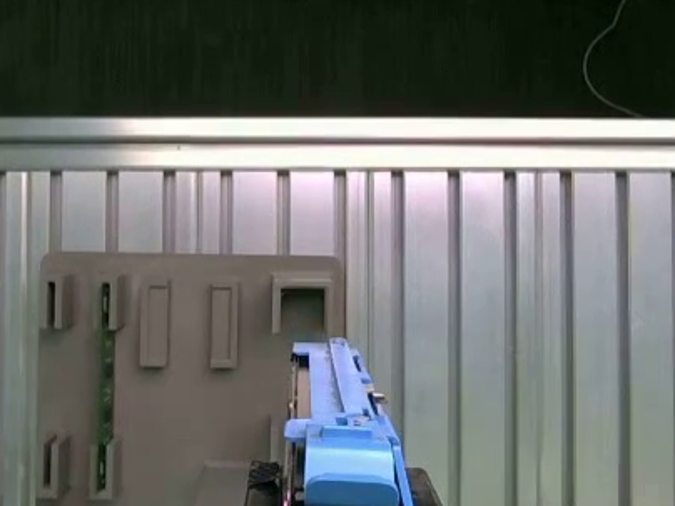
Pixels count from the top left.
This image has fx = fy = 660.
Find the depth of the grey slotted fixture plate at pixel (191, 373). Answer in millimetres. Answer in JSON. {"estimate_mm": 447}
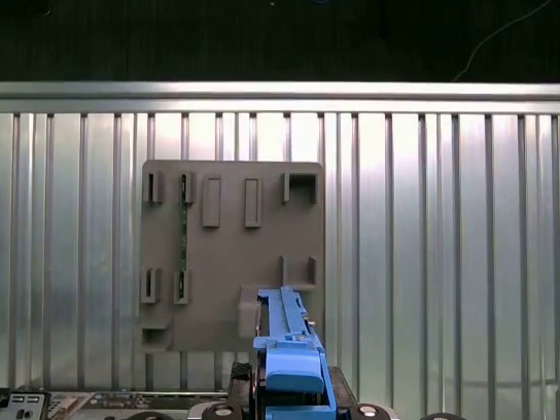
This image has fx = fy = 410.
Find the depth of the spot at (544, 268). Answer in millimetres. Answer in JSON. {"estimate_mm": 493}
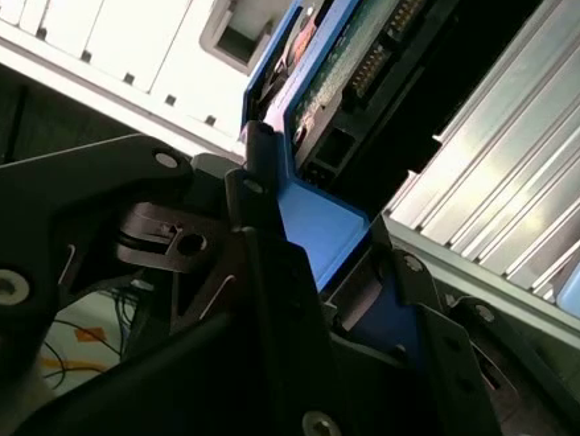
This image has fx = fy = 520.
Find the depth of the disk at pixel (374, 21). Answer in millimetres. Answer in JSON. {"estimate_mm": 128}
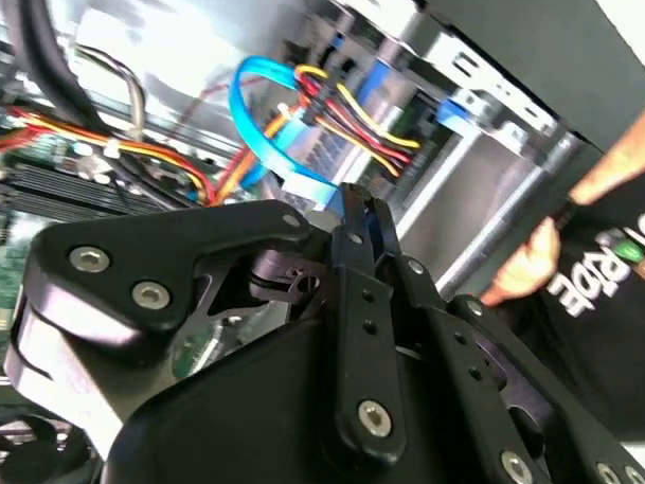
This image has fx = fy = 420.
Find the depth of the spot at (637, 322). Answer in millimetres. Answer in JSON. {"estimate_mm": 518}
